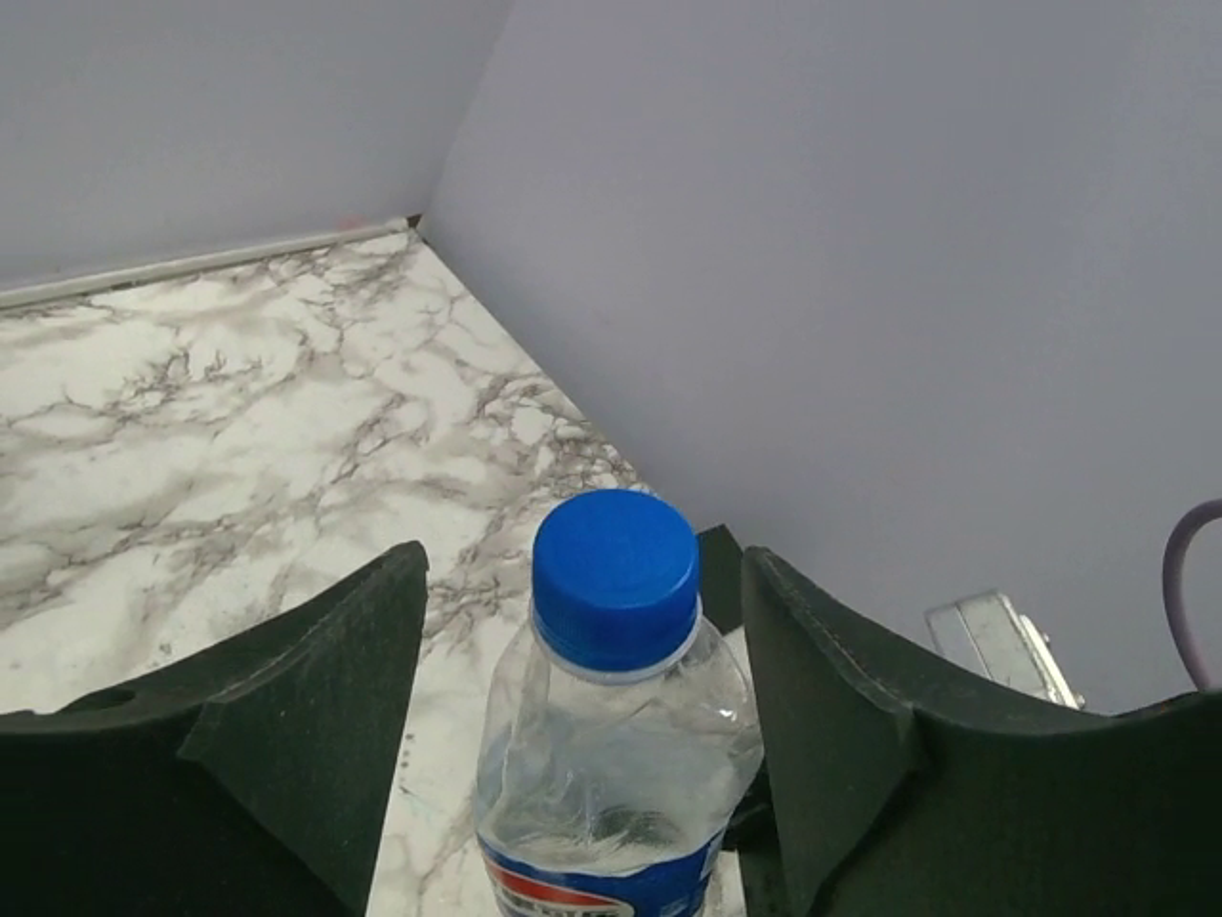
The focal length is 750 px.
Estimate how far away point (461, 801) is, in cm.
51.1
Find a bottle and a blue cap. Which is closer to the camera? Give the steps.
Bottle: pixel (621, 753), depth ≈ 15.9 cm
Blue cap: pixel (617, 554), depth ≈ 13.2 cm
Comparison: 13.2 < 15.9
Answer: blue cap
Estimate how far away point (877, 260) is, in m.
0.62
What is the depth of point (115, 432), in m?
0.54
